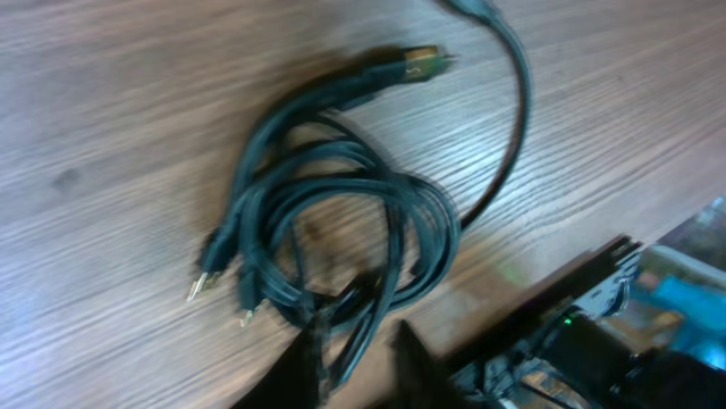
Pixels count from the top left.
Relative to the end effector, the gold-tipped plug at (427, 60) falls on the right.
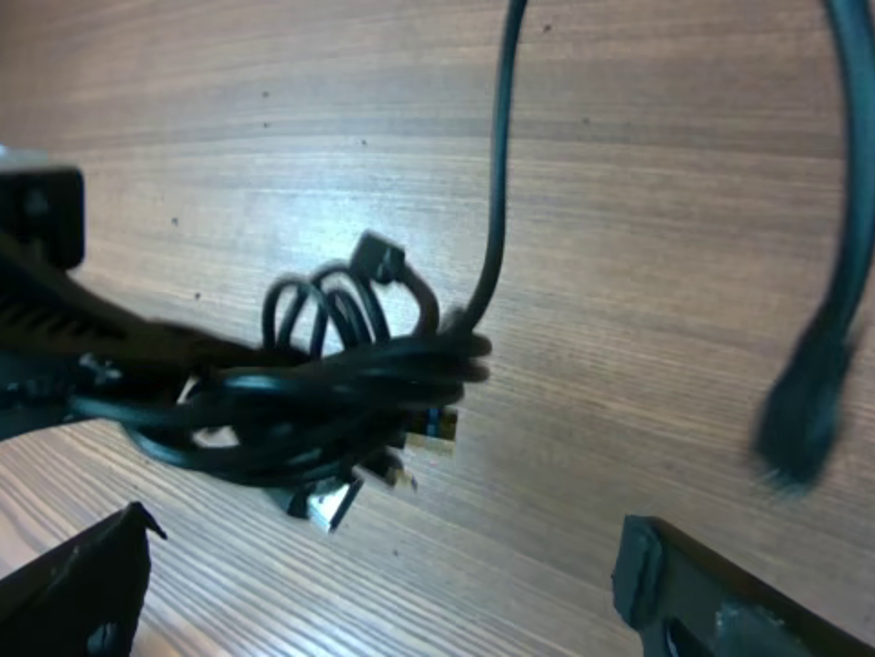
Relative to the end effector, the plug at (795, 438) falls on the right.
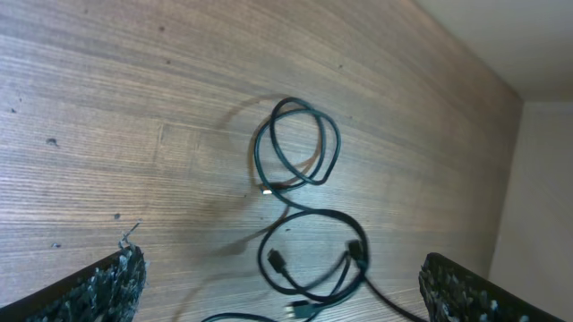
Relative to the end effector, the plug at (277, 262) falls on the left.
